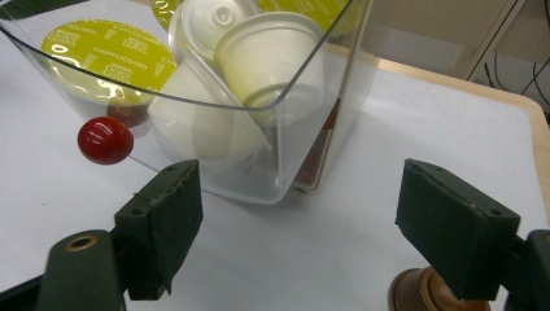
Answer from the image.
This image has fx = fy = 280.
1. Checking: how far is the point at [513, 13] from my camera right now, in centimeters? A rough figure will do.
120 centimeters
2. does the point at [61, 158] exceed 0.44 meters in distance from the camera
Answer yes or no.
No
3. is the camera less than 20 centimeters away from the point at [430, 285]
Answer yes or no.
Yes
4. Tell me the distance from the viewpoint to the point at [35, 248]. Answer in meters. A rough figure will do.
0.19 meters
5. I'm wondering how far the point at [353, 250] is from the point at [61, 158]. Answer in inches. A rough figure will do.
10 inches
